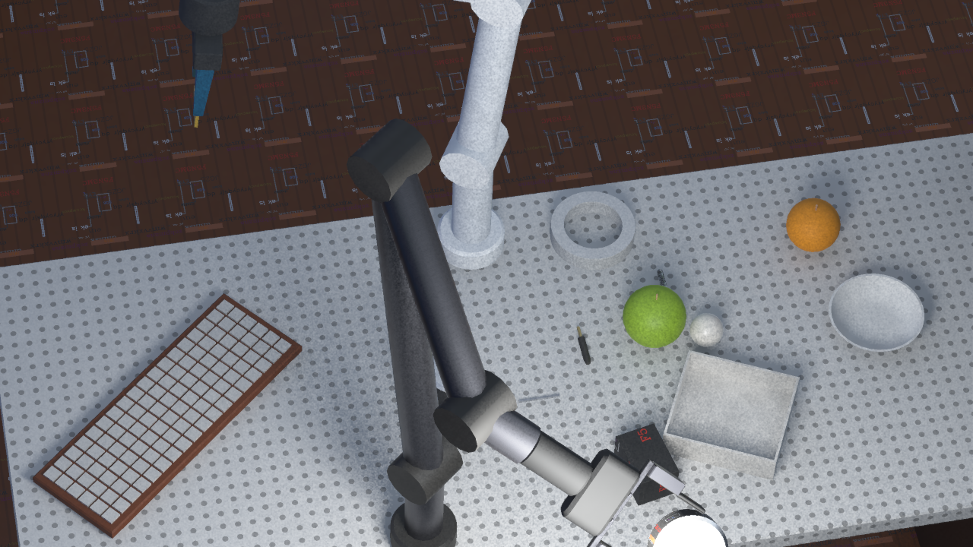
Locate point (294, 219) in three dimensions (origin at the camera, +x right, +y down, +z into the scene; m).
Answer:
(-0.317, -0.090, 5.546)

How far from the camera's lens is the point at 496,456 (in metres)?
4.16

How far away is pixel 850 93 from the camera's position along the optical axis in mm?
5737

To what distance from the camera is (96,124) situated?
5.65m

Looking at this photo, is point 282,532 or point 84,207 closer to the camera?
point 282,532

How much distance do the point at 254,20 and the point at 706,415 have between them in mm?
1835

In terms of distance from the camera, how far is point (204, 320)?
167.35 inches

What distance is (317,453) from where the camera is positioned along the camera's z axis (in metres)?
4.16

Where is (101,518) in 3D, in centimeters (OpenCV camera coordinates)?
(-46.7, 29.7, 407.8)

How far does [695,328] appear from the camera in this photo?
4244 mm

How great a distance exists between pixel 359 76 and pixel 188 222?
42.0cm

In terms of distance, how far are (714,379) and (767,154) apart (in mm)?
1467

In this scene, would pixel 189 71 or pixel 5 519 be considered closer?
pixel 5 519

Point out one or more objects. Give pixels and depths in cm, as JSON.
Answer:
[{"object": "box", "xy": [637, 455], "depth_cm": 410.9}]

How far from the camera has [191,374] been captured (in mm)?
4205

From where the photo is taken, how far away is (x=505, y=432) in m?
3.58

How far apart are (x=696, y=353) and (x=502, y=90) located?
43.1cm
